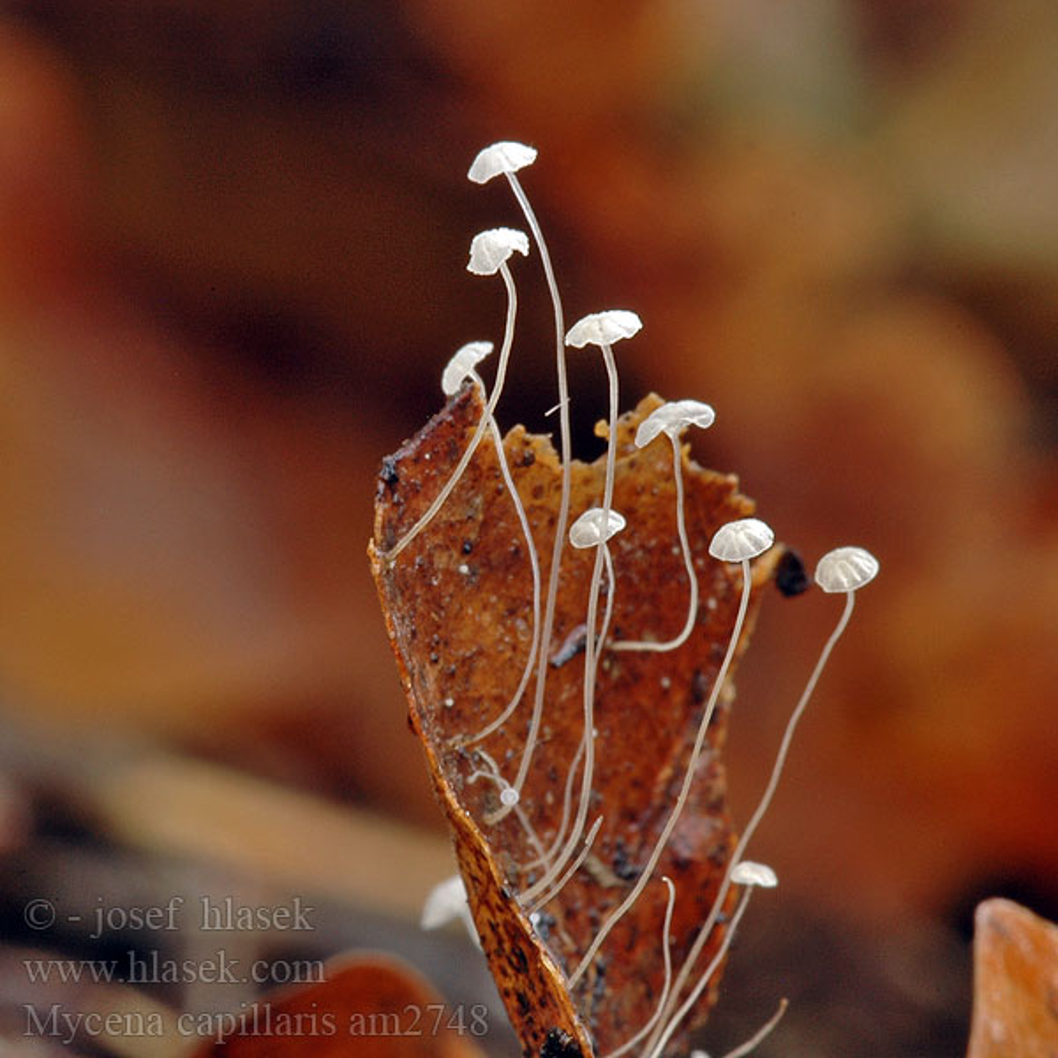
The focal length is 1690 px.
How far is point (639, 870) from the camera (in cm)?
9.4
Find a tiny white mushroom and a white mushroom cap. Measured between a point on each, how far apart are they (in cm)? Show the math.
Tiny white mushroom: pixel (510, 168), depth ≈ 8.4 cm
White mushroom cap: pixel (674, 420), depth ≈ 8.4 cm
Offset in the image plane ≈ 1.5 cm
Depth offset = 8.4 - 8.4 = 0.0 cm
Straight-line distance = √(offset in the image plane² + depth offset²) = √(1.5² + 0.0²) = 1.5 cm
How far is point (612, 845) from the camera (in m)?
0.094
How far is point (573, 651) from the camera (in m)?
0.091
